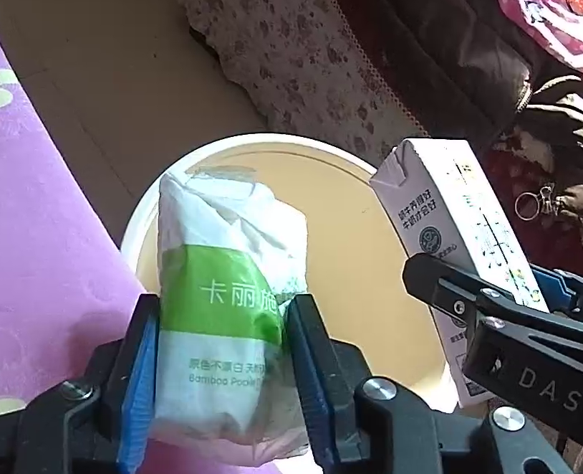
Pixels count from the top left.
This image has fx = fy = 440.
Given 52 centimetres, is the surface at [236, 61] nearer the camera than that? no
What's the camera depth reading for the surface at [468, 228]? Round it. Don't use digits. eighteen centimetres
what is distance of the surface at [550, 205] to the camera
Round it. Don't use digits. forty-six centimetres
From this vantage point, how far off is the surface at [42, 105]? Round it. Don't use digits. sixty-seven centimetres
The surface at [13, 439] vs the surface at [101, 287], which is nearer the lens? the surface at [13, 439]
